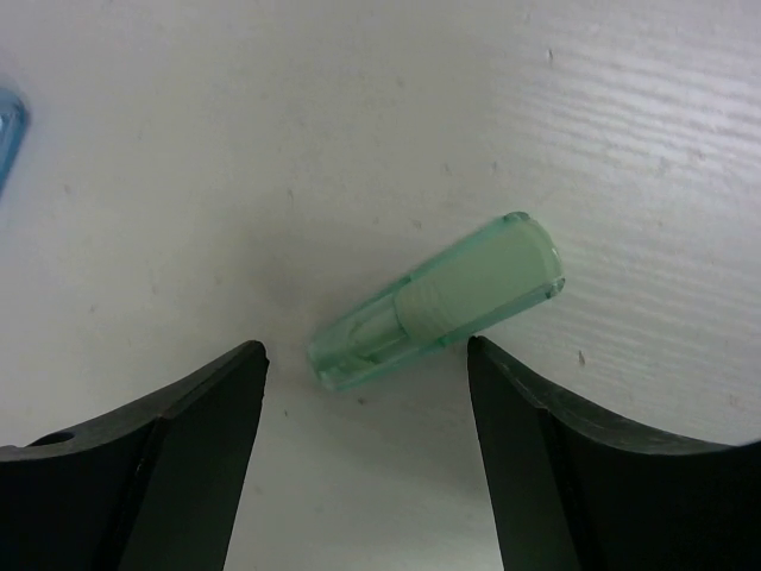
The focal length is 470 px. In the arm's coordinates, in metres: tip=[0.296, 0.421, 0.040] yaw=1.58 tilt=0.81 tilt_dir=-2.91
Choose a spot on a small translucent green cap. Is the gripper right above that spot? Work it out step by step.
Small translucent green cap: pixel (439, 303)
Spot straight below the gripper: (371, 345)
Gap right in the picture ≈ 0.022 m
Gap up in the picture ≈ 0.014 m
Picture right, in the arm's axes = (cos(yaw), sin(yaw)) = (cos(1.58), sin(1.58)) = (-0.009, 1.000)
Picture up, in the arm's axes = (-sin(yaw), cos(yaw)) = (-1.000, -0.009)
Move = gap right · picture right + gap up · picture up = 0.022 · (-0.009, 1.000) + 0.014 · (-1.000, -0.009) = (-0.014, 0.022) m
Target = tip + move = (0.296, 0.421) + (-0.014, 0.022) = (0.282, 0.443) m
Distance to move = √((-0.014)² + 0.022²) = 0.026 m
Lined up (within 0.02 m)? 0.026 ≥ 0.02, so no
